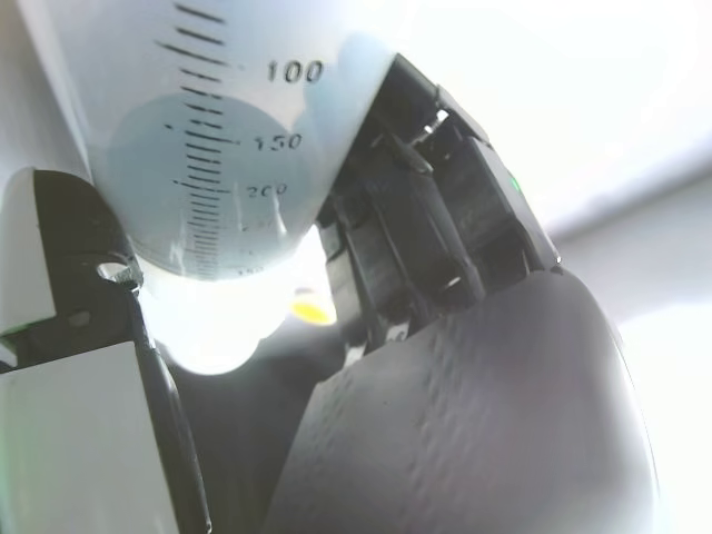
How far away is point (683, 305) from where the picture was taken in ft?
1.024

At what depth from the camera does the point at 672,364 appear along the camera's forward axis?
1.022 feet

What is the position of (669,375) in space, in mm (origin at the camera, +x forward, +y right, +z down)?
(311, 248, 79)

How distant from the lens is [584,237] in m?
0.390

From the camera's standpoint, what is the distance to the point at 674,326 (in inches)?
12.37

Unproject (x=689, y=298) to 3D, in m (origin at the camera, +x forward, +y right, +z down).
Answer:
(0.309, 0.263, 0.012)

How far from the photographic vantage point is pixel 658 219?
338mm

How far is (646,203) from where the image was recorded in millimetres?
344

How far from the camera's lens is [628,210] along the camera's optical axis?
1.164ft

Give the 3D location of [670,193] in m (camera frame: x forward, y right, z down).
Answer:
(0.332, 0.265, -0.084)

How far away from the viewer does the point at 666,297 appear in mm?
322

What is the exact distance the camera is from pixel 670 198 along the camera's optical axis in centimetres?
33.3
